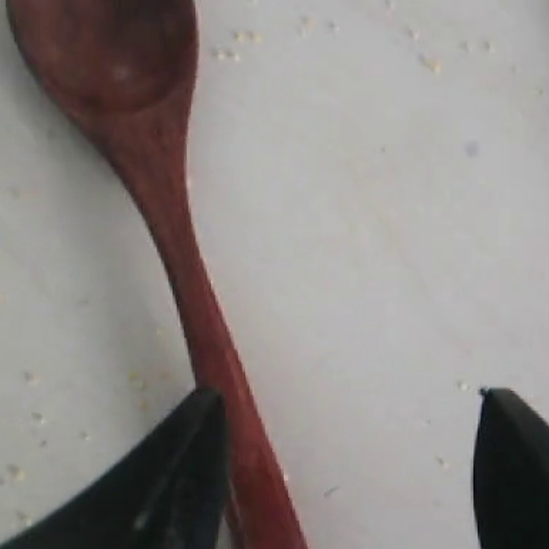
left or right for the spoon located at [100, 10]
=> Left!
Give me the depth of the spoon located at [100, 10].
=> Depth: 6.4 inches.
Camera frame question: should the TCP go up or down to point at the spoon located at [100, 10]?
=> Up from the camera's view.
